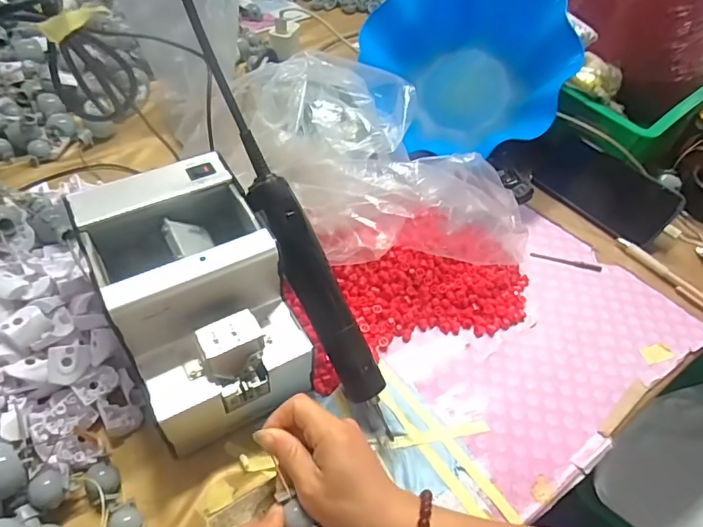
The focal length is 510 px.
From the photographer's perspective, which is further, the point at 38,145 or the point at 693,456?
the point at 693,456

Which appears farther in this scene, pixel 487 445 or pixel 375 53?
pixel 375 53

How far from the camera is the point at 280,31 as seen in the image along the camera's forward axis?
0.733 metres

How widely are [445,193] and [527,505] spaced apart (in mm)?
280

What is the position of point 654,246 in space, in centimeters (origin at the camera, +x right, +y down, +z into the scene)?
(37.8, -2.1, 63.1)

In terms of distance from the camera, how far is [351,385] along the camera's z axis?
0.424 meters

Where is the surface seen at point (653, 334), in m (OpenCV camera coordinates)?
(0.319, 0.075, 0.534)

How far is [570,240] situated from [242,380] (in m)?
0.442

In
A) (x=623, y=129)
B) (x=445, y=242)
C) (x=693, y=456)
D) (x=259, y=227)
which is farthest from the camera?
(x=693, y=456)

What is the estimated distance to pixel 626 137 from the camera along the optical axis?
2.060ft

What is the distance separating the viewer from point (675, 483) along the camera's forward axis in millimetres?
775

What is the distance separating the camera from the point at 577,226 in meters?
0.640

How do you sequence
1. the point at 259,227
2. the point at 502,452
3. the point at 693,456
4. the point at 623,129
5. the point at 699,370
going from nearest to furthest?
the point at 259,227 < the point at 502,452 < the point at 623,129 < the point at 693,456 < the point at 699,370

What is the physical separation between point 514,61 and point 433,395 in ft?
1.449

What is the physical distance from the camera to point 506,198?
530mm

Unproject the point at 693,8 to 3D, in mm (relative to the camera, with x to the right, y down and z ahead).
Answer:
(476, -355, 704)

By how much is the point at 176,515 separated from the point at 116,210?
0.240m

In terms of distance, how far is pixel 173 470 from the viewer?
41.2 centimetres

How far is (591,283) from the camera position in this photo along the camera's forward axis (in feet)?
1.880

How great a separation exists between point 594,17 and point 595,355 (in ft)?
1.631

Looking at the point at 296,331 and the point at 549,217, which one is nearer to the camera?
the point at 296,331

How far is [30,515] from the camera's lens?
366 mm

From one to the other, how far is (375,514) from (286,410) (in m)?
0.090
